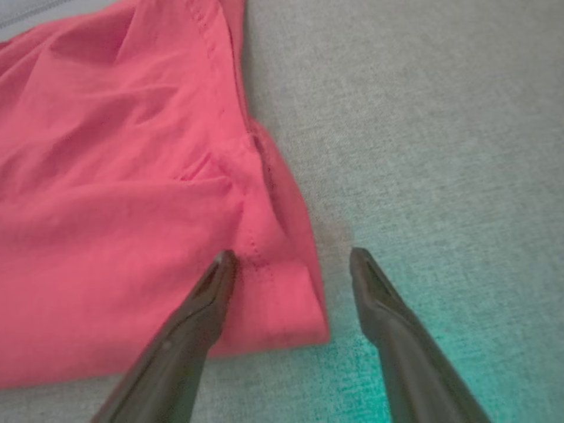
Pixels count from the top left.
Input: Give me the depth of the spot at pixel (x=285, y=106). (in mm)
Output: The camera is 143 mm from the spot at pixel (x=285, y=106).
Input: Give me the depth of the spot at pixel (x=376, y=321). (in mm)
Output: The camera is 78 mm from the spot at pixel (x=376, y=321).
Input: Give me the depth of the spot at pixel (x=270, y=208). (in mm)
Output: The camera is 103 mm from the spot at pixel (x=270, y=208).
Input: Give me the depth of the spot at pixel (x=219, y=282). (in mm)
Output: The camera is 91 mm from the spot at pixel (x=219, y=282).
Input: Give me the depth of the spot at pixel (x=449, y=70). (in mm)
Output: The camera is 142 mm from the spot at pixel (x=449, y=70).
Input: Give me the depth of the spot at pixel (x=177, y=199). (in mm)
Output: The camera is 113 mm from the spot at pixel (x=177, y=199).
